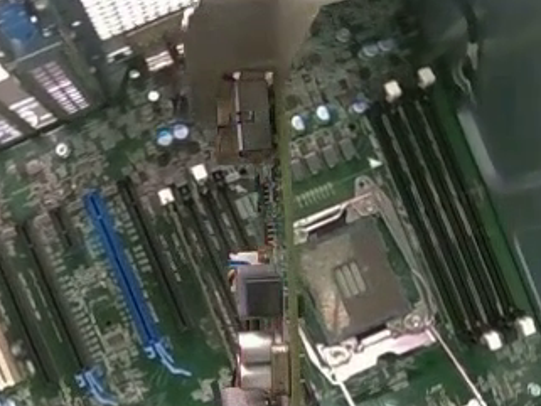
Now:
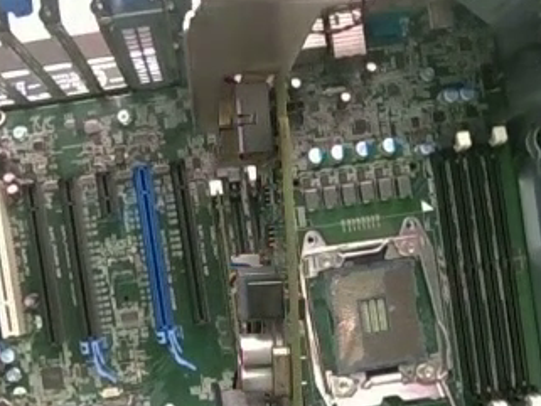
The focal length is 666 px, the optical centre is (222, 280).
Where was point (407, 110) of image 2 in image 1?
[332, 74]
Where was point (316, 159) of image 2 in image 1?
hidden
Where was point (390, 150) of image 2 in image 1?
[325, 118]
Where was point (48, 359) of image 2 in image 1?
[48, 400]
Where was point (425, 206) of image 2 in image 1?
[373, 162]
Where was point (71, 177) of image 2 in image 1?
[26, 220]
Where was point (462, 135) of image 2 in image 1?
[391, 85]
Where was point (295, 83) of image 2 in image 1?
hidden
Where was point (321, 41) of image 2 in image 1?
hidden
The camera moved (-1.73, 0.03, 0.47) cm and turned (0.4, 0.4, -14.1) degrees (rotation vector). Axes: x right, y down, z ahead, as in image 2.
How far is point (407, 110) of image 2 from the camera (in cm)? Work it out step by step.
In image 1: (332, 74)
Lens distortion: small
Without the rotation = (332, 74) rotated by (-0.4, -0.4, 14.1) degrees = (373, 112)
Disparity in x = 373 - 407 = -34 px
Pixels from centre = 373 - 222 = 151 px
Depth = (focal length × move right - pixels from centre × move ahead) / disparity = (666 × (-1.73) - 151 × 0.47) / (-34) = (-1152.18 - 70.97) / (-34) = -1223.15 / (-34) = 36.0 cm
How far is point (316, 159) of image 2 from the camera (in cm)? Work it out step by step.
In image 1: hidden, so can't triangulate
Depth by eye ≈ 36.3 cm
